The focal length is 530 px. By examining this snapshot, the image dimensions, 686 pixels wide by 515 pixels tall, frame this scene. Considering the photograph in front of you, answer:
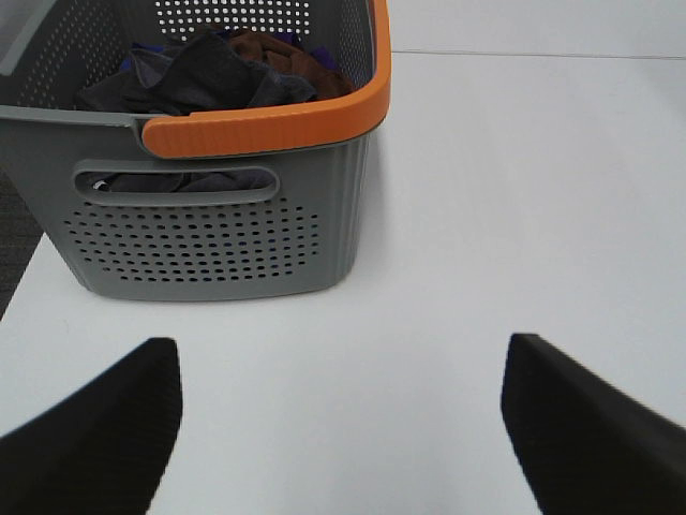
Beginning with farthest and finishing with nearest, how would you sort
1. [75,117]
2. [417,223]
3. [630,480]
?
[417,223]
[75,117]
[630,480]

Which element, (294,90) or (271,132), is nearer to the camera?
(271,132)

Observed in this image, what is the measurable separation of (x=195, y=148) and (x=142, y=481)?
0.708 feet

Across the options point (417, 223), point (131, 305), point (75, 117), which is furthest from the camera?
point (417, 223)

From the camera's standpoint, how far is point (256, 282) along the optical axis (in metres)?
0.413

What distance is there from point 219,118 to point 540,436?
228 mm

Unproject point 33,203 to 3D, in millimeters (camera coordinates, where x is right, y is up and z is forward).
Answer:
(-197, 20, 343)

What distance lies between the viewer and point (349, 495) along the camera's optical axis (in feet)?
1.115

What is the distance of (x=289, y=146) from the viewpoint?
29.8cm

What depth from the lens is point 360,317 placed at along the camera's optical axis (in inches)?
16.91

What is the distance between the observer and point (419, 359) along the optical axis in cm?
40.5

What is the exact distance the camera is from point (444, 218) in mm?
507

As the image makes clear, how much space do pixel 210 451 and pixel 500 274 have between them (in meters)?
0.273

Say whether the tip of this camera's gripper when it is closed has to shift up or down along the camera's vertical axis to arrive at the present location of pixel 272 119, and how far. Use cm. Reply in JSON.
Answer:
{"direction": "up", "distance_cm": 9.3}

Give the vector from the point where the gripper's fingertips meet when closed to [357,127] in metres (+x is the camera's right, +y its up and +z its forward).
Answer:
(0.010, 0.093, 0.183)

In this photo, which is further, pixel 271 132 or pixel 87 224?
pixel 87 224

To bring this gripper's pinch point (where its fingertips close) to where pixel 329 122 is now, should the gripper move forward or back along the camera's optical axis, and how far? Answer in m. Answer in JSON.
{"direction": "forward", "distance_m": 0.172}

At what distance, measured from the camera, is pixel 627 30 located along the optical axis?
0.768 metres

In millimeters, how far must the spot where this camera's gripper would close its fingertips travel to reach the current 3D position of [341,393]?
278

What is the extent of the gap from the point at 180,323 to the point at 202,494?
131 mm

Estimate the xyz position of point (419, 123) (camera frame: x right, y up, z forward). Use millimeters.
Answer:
(91, 126, 608)

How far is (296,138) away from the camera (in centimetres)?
29.5

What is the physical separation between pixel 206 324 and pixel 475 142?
1.153 ft

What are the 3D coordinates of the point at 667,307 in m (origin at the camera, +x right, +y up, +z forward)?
(0.271, -0.061, 0.444)

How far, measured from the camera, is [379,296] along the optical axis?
0.444 m

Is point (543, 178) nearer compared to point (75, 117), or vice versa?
point (75, 117)
